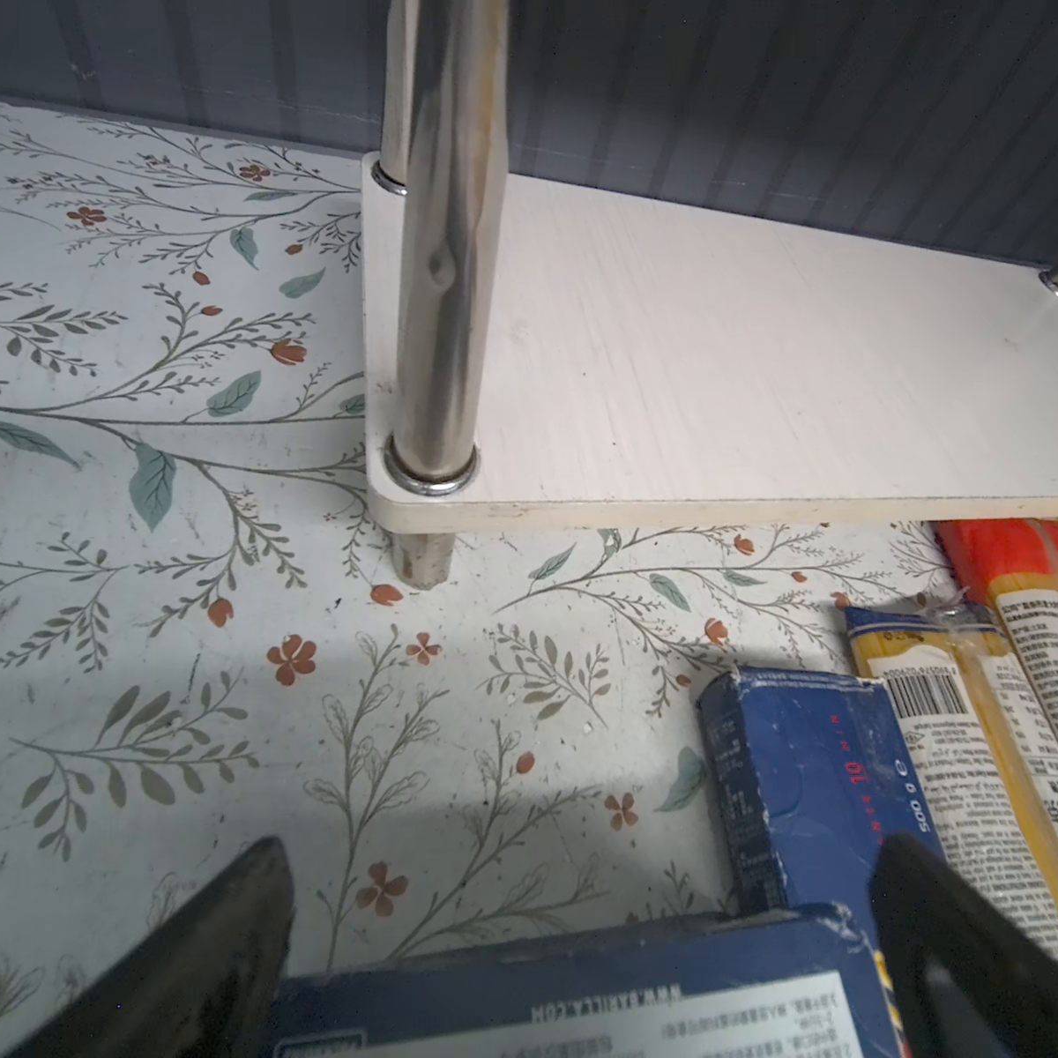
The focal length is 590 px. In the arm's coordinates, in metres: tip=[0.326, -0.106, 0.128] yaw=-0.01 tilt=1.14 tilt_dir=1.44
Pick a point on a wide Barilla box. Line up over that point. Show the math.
Wide Barilla box: at (819, 787)
Spot straight below the gripper: (483, 946)
Offset right in the picture ≈ 0.107 m
Offset up in the picture ≈ 0.040 m
Picture right, in the arm's axes = (cos(yaw), sin(yaw)) = (cos(-0.01), sin(-0.01)) = (1.000, -0.010)
Picture up, in the arm's axes = (-sin(yaw), cos(yaw)) = (0.010, 1.000)
Move = offset right * picture right + offset up * picture up = 0.107 * (1.000, -0.010) + 0.040 * (0.010, 1.000) = (0.107, 0.039) m
New position = tip + move = (0.326, -0.106) + (0.107, 0.039) = (0.433, -0.067) m
Distance to move = sqrt(0.107^2 + 0.039^2) = 0.114 m
Lined up already (within 0.02 m)? 0.114 >= 0.02, so no
